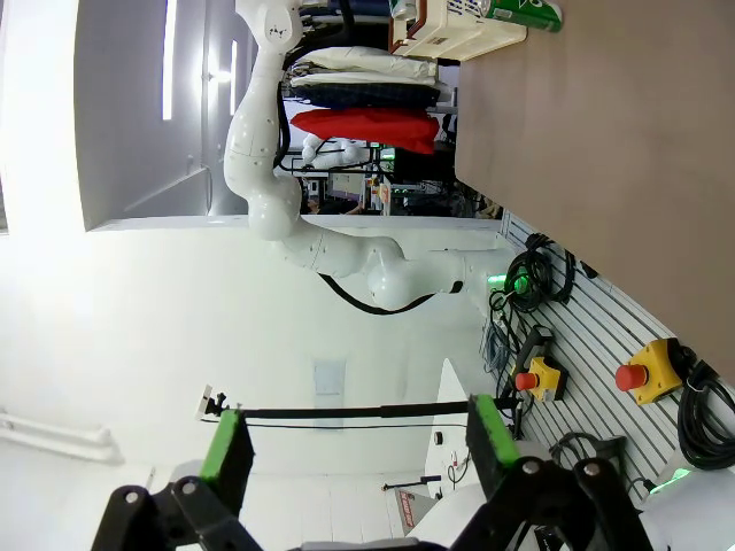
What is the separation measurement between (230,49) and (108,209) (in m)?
3.293

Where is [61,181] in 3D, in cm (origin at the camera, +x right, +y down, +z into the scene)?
(-157.7, -52.7, 166.1)

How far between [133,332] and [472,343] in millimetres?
1820

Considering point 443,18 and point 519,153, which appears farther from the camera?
point 519,153

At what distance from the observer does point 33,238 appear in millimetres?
1732

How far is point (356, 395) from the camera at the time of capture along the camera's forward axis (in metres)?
2.203

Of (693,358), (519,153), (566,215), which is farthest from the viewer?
(519,153)

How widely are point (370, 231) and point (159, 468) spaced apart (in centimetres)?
214.7

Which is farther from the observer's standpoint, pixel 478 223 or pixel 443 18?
pixel 478 223

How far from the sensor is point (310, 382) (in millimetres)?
2151

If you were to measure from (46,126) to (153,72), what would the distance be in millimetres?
1138

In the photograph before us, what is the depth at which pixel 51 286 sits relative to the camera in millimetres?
1837

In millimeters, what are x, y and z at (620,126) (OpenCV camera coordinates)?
(324, -202, 434)

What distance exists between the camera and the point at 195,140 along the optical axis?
11.427 feet

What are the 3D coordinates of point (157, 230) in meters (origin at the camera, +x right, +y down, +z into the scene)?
(-1.016, -0.263, 1.808)

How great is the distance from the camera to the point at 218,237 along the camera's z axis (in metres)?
1.817

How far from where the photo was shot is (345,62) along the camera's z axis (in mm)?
1780

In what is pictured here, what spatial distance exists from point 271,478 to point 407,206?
2642 millimetres

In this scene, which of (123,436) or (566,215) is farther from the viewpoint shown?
(123,436)

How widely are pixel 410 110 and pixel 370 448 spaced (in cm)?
197.5

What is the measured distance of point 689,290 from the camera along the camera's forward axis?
0.340 meters

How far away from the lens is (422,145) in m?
2.058

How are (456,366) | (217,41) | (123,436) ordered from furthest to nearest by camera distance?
(217,41)
(123,436)
(456,366)
